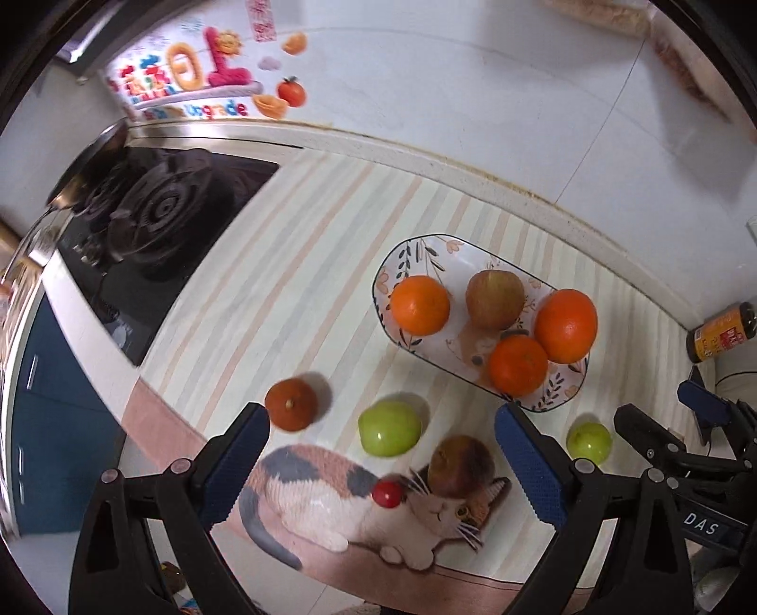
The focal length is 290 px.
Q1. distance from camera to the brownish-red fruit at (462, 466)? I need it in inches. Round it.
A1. 9

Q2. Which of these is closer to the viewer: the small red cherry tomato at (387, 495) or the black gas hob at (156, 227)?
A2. small red cherry tomato

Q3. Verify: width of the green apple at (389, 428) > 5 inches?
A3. No.

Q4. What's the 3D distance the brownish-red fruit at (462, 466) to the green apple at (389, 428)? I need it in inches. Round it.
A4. 3

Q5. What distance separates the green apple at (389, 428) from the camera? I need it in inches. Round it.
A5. 10

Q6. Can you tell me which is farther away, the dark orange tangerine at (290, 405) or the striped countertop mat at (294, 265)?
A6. striped countertop mat

